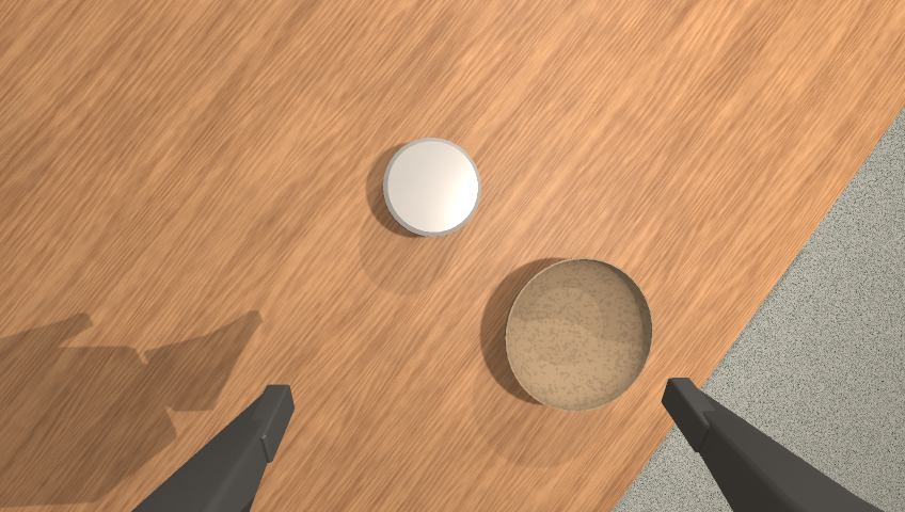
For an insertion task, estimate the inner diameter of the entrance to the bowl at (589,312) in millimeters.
140 millimetres.
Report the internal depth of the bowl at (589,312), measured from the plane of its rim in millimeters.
35 millimetres.
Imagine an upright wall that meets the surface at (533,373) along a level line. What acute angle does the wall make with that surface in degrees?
50 deg.
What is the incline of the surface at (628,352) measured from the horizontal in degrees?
49 deg.
